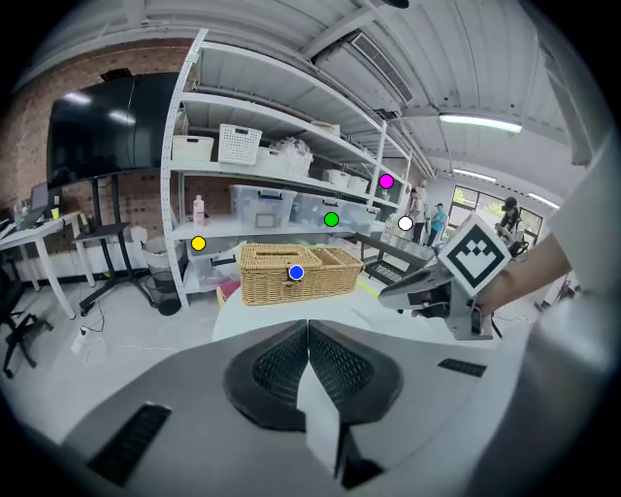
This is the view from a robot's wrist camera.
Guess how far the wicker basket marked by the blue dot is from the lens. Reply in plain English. Depth: 11.9in.
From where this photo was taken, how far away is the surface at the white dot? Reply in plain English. Close to 116.8in.
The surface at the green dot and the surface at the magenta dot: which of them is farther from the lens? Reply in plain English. The surface at the magenta dot is deeper.
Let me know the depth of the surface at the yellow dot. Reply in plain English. 39.5in or so.
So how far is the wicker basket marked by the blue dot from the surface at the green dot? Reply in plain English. Around 45.0in.
